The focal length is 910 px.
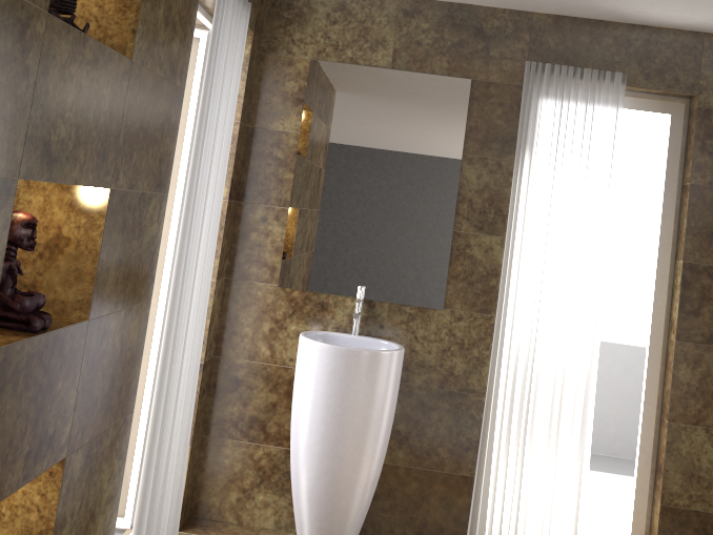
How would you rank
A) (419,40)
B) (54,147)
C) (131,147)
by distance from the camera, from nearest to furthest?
(54,147), (131,147), (419,40)

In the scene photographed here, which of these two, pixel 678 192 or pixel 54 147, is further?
pixel 678 192

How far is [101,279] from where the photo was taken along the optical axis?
256cm

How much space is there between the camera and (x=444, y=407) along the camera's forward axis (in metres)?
4.27

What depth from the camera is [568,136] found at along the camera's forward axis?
4163 mm

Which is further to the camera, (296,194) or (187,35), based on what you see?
(296,194)

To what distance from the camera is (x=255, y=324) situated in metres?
4.30

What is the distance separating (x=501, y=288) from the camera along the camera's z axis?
4186 mm

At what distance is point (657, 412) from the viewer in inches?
171

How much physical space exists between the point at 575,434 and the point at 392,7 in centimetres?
212

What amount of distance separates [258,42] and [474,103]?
1.06 metres

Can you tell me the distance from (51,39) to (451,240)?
2.57m

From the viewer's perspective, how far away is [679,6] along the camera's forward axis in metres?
3.72

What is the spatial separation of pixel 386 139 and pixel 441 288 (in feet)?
2.40

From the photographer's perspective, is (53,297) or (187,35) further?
(187,35)

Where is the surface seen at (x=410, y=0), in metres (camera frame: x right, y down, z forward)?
(0.26, -1.26, 4.18)

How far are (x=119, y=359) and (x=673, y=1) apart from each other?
2.59 meters

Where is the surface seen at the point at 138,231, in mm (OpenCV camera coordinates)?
(-669, -113, 2820)

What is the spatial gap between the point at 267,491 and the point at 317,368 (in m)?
0.78

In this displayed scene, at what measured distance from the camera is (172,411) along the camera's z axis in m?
3.43

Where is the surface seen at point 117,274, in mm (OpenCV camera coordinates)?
(-693, 16, 2689)

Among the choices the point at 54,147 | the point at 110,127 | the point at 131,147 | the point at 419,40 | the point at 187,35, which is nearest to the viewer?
the point at 54,147

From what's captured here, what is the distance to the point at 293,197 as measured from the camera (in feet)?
14.0
